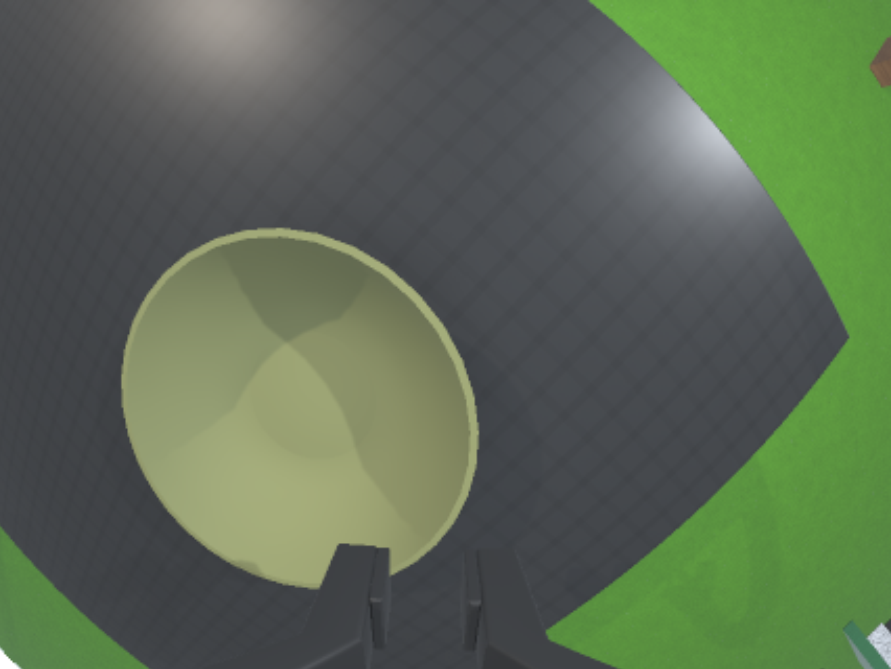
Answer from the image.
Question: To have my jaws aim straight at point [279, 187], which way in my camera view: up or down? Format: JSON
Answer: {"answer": "up"}

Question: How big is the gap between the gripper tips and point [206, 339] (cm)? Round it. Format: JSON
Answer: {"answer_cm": 16}

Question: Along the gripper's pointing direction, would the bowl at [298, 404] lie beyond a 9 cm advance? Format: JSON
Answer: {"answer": true}

